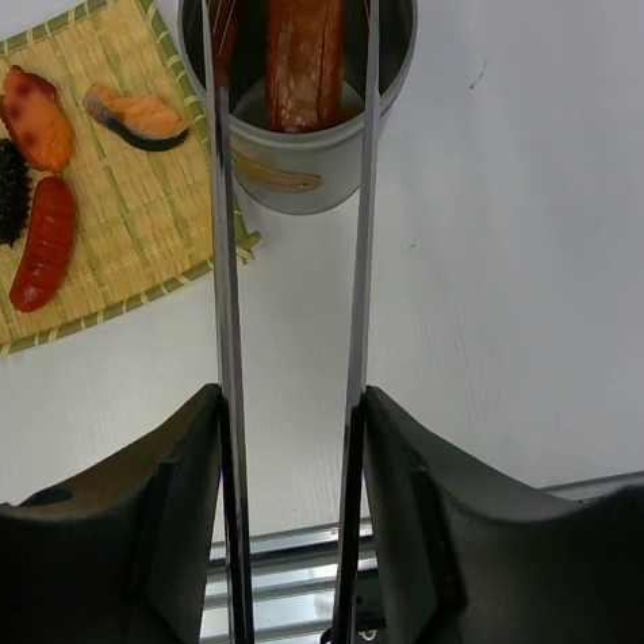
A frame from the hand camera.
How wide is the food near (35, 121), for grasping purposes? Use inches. 1.5
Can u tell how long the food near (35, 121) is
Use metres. 0.077
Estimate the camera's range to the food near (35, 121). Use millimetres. 355
